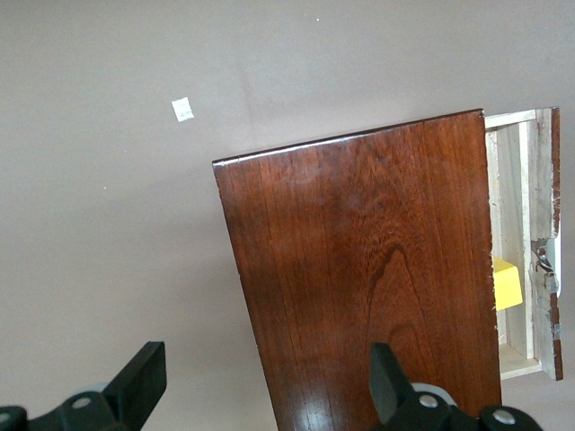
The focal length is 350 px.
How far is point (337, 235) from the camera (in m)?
0.338
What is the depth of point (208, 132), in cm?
50.9
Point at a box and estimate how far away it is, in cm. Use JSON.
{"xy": [367, 269], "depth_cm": 34.8}
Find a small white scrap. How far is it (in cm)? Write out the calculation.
Position in the image: (182, 109)
Opposite edges: (179, 99), (186, 119)
Size in pixels = sqrt((186 - 179)^2 + (119 - 99)^2) = 21 px
Real size: about 3.0 cm
Depth = focal length * real size / size in pixels = 350 * 3.0 / 21 = 50.0 cm
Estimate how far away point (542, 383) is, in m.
0.643
